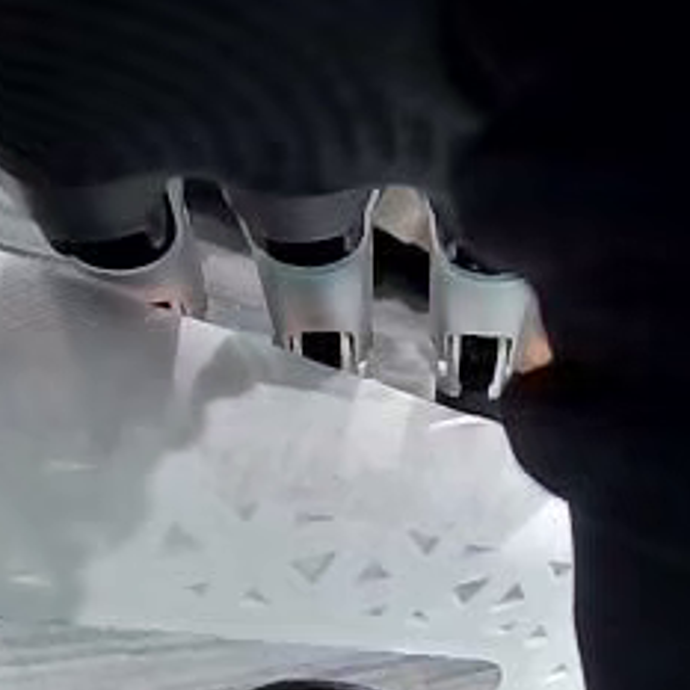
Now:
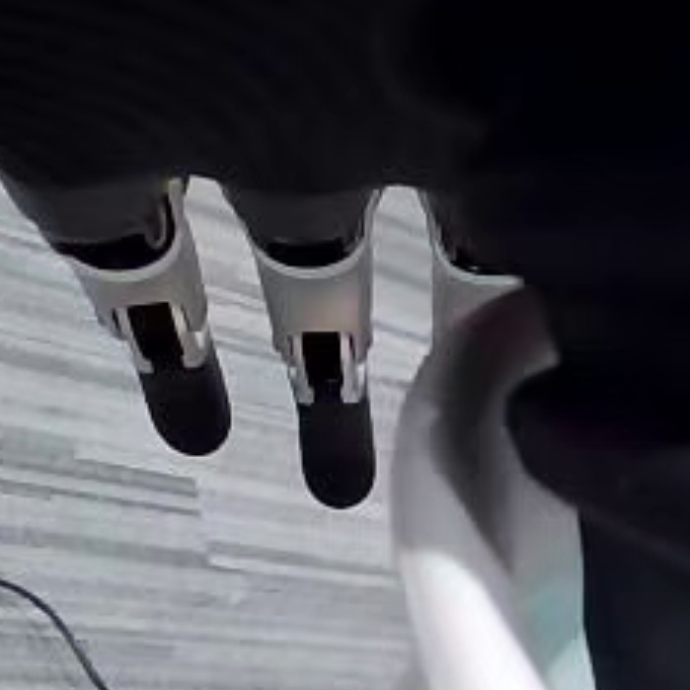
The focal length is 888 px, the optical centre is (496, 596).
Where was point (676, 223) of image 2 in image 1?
on the gripper
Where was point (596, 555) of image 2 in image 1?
on the gripper
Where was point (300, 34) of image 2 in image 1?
on the gripper
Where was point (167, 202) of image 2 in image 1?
on the gripper
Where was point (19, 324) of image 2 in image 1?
out of view
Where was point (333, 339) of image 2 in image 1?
on the gripper
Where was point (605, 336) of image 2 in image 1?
on the gripper
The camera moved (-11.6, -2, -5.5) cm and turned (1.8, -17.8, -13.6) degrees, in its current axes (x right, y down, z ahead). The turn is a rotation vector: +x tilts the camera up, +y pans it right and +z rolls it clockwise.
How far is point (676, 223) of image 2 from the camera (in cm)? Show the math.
In image 1: it moves with the camera, so can't triangulate
Depth: about 4.8 cm
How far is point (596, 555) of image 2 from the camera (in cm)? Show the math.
In image 1: it moves with the camera, so can't triangulate
Depth: about 6.2 cm
